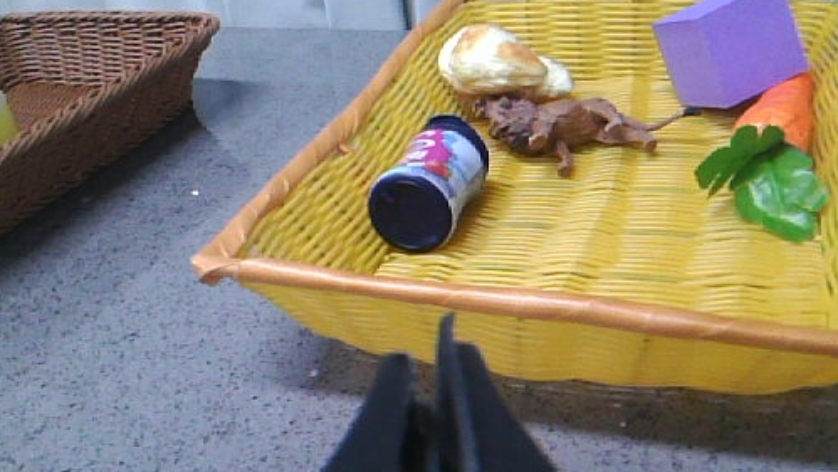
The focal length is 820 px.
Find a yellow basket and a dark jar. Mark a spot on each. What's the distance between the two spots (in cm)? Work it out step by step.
Yellow basket: pixel (590, 308), depth ~ 28.8 cm
Dark jar: pixel (429, 183), depth ~ 41.8 cm
Difference in the image plane ~ 7.0 cm
Depth difference = 41.8 - 28.8 = 13.0 cm
Distance = sqrt(difference in the image plane**2 + depth difference**2) = sqrt(7.0**2 + 13.0**2) = 14.8 cm
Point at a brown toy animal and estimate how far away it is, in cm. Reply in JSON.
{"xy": [566, 123], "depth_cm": 51.4}
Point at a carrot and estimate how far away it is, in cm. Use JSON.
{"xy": [764, 123], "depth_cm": 44.7}
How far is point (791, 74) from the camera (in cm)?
51.5
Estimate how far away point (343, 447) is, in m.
0.09
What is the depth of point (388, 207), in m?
0.43
